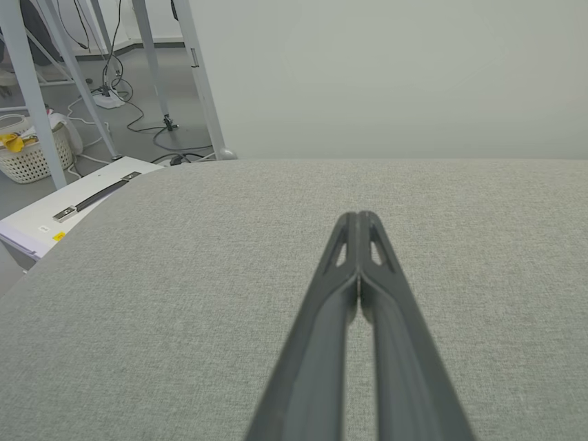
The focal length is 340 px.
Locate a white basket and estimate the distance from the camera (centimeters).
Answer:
[29, 151], 110.6 centimeters

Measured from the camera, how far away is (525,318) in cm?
21.6

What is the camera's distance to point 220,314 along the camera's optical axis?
262 millimetres

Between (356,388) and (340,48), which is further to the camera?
(340,48)

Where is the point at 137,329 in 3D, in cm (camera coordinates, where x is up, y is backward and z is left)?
(-7.8, -26.5, 11.2)

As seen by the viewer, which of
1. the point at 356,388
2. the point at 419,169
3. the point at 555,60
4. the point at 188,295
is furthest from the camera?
the point at 555,60

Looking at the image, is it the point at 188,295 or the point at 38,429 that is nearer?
the point at 38,429

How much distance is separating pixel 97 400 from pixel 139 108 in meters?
1.685

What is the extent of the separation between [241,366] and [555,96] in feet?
1.927

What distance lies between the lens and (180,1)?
0.509m

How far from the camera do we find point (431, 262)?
0.265 m

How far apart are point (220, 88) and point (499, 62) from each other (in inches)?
17.83

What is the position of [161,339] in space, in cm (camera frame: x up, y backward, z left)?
(-8.3, -25.5, 9.1)

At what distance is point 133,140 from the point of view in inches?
55.23

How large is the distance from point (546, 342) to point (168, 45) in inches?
109.66

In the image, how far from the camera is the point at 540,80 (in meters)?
0.459

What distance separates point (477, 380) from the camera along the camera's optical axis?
0.195 metres

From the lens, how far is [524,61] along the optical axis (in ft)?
1.474
